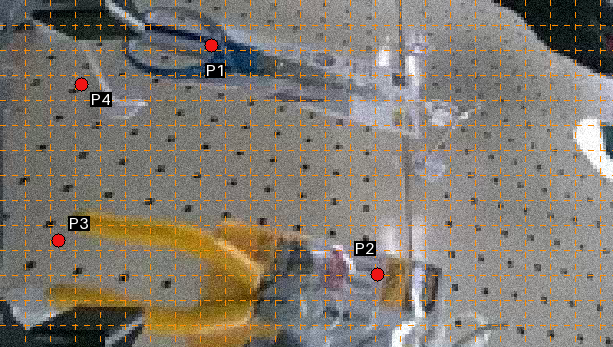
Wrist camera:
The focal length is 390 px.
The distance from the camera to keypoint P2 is 21.3 cm.
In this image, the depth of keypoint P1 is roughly 26.9 cm.
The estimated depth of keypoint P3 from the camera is 27.4 cm.
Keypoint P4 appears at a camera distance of 33.9 cm.
